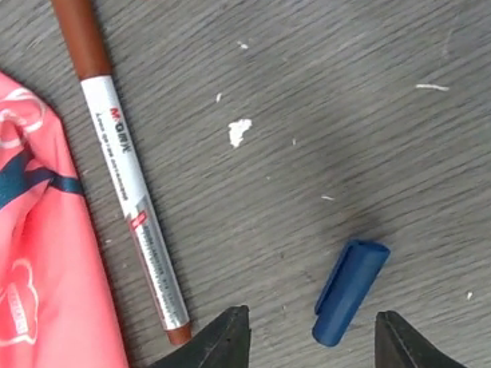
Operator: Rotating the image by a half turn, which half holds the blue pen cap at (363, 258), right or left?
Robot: left
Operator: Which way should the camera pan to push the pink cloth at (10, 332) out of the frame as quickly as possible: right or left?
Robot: right
